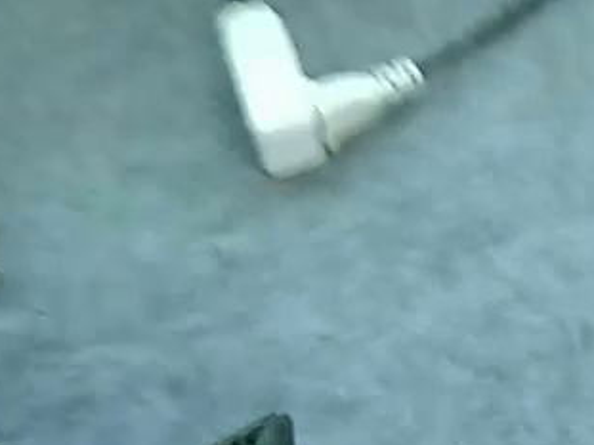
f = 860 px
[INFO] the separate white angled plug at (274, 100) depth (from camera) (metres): 0.273
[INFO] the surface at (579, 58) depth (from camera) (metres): 0.288
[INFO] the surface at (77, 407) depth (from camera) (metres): 0.285
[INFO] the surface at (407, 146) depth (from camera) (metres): 0.291
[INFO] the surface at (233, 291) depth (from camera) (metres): 0.287
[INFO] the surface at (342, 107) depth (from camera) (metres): 0.281
